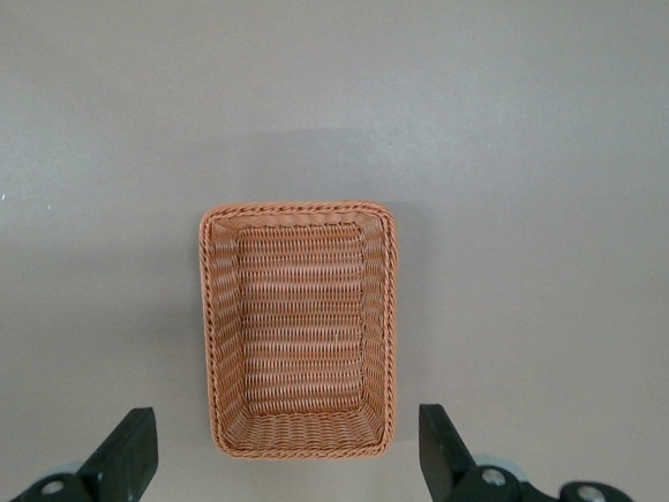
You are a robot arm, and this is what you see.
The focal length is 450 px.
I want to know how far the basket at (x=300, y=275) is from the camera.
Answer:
24.4 inches
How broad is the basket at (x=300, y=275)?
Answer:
9.7 inches
